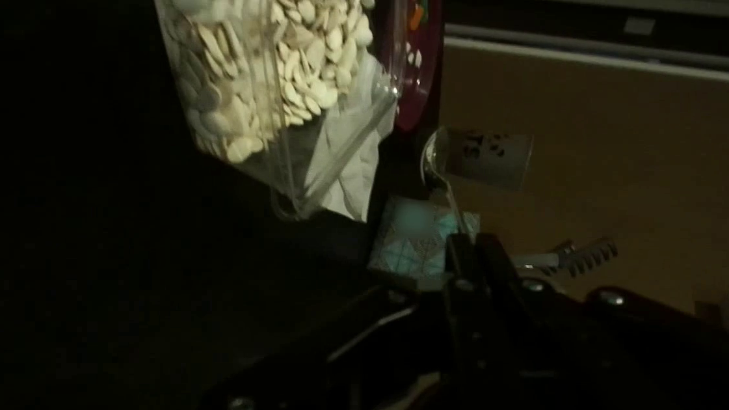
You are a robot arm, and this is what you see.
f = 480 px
Operator: From where the camera sits, does the spot at (222, 203) lie nearer than the spot at (726, 76)? Reply YES or NO.
Robot: YES.
Operator: camera to the spot at (518, 300) distance pls
Use mm. No need to be exact.
Robot: 120 mm.
Operator: For this photo, is the spot at (90, 404) or the spot at (464, 26) closer to the camera?
Robot: The spot at (90, 404).
Operator: For the spot at (328, 167) and the spot at (28, 380), which is farther from the camera?
Robot: The spot at (328, 167).
Operator: Length of the straight line joining the spot at (90, 404) and the spot at (518, 300) in mm? No need to be exact.
Robot: 225 mm.
